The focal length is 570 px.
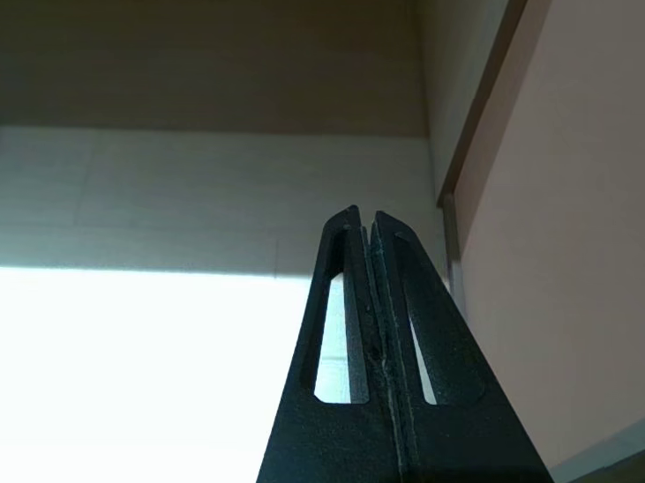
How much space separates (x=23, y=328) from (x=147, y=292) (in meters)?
0.17

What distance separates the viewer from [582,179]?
17.30 inches

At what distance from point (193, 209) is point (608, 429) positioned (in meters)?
0.66

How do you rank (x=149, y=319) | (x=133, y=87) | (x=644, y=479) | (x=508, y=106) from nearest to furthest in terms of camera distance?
(x=644, y=479) < (x=508, y=106) < (x=149, y=319) < (x=133, y=87)

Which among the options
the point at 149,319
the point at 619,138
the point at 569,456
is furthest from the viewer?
the point at 149,319

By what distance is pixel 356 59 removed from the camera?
1.04 metres

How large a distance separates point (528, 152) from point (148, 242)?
21.66 inches

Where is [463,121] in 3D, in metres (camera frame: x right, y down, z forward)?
(0.179, -0.153, 0.726)

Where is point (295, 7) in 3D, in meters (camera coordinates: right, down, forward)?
(-0.053, -0.450, 1.099)

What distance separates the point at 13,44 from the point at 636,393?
1117mm

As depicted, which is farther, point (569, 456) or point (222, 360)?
point (222, 360)

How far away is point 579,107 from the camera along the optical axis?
448 mm

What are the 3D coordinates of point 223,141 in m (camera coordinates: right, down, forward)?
(-0.163, -0.165, 0.942)

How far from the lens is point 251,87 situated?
999mm

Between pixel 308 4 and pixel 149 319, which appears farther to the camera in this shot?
pixel 308 4

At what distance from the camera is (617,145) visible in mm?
390

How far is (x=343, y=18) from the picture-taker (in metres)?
1.09

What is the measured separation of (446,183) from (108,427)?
0.56 meters

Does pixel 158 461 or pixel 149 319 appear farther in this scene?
pixel 149 319

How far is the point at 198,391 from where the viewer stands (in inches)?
29.16

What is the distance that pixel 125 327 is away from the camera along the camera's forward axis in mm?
781

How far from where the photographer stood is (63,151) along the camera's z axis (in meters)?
0.93

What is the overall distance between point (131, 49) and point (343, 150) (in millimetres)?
440
